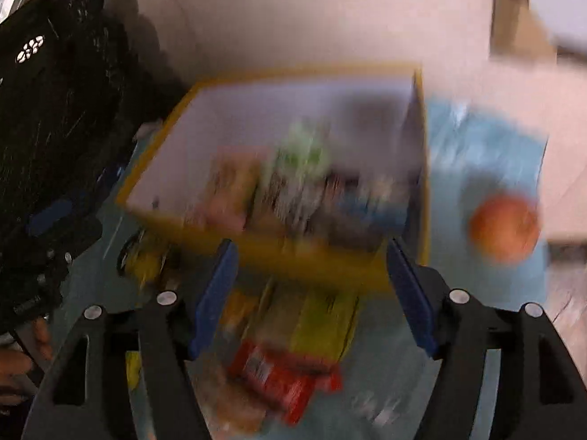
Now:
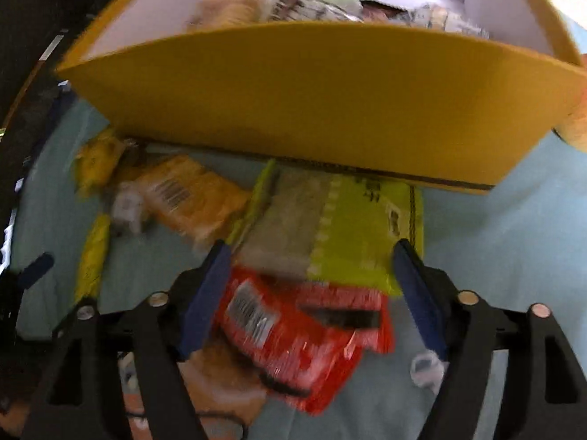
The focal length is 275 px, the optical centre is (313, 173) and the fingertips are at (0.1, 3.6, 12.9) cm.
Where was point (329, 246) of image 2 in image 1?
[302, 334]
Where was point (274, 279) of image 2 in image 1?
[270, 348]
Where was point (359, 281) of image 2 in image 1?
[317, 353]
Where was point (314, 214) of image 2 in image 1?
[295, 314]
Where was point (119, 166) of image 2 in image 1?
[163, 268]
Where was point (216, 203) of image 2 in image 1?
[238, 306]
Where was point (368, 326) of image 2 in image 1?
[324, 374]
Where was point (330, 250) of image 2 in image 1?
[302, 336]
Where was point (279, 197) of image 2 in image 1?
[275, 303]
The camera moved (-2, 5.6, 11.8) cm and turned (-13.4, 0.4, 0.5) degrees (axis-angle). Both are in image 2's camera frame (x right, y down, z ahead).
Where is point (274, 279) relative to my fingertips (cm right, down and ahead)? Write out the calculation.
Same point in image 1: (270, 348)
Lens distortion: too large to triangulate
Estimated depth ~ 13.3 cm
Right of the camera ~ -2.0 cm
Down from the camera ~ 5.5 cm
Offset = (right, down, depth) - fingertips = (-2.0, 5.5, 13.3) - (0.1, 3.6, 12.9) = (-2.1, 1.9, 0.4) cm
Between the fingers? no
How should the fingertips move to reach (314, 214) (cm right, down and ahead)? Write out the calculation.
Same point in image 1: (295, 314)
Lens distortion: too large to triangulate
Estimated depth ~ 14.5 cm
Right of the camera = (x - centre x) * depth / focal length = (314 - 313) * 14.5 / 275 = 0.1 cm
Down from the camera = (y - centre y) * depth / focal length = (214 - 173) * 14.5 / 275 = 2.2 cm
Offset = (right, down, depth) - fingertips = (0.1, 2.2, 14.5) - (0.1, 3.6, 12.9) = (0.0, -1.4, 1.6) cm
Between the fingers? no
